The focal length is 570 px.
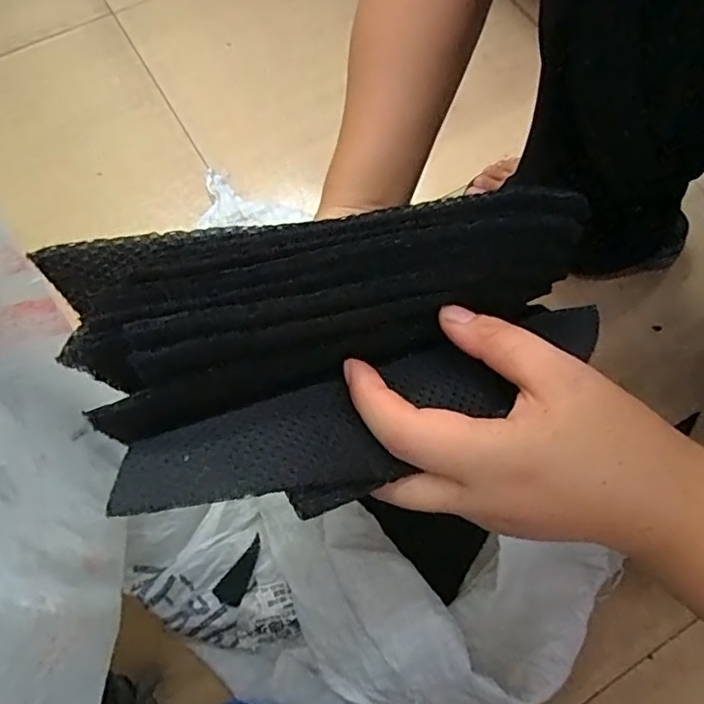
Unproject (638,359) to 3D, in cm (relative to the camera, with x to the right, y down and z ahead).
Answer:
(30.4, 0.8, 60.4)

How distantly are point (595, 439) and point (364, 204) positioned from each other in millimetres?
244

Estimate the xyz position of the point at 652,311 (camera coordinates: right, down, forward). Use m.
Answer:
(0.330, -0.044, 0.624)

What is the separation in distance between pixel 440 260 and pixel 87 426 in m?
0.303

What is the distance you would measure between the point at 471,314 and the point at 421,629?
0.235 m

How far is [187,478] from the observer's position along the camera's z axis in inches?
7.10

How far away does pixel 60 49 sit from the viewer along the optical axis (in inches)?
30.39

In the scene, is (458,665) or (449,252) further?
(458,665)

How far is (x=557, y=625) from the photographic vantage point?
1.222 ft

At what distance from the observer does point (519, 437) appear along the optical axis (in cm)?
20.1

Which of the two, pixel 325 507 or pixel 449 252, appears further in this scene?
pixel 449 252

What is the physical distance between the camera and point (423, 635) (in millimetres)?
365

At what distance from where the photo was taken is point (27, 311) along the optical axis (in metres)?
0.308

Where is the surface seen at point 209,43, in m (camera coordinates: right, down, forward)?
(-0.193, -0.420, 0.774)

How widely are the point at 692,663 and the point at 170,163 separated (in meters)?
0.758

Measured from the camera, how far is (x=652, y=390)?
0.595 metres

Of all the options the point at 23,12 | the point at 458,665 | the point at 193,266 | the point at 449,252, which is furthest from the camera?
the point at 23,12

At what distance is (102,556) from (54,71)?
705mm

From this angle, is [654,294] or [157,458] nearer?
[157,458]

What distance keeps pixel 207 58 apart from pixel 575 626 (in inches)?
30.58

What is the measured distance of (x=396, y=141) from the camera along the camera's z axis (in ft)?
1.260

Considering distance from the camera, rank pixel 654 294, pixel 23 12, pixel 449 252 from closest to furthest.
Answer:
pixel 449 252 < pixel 654 294 < pixel 23 12

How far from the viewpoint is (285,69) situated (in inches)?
29.90
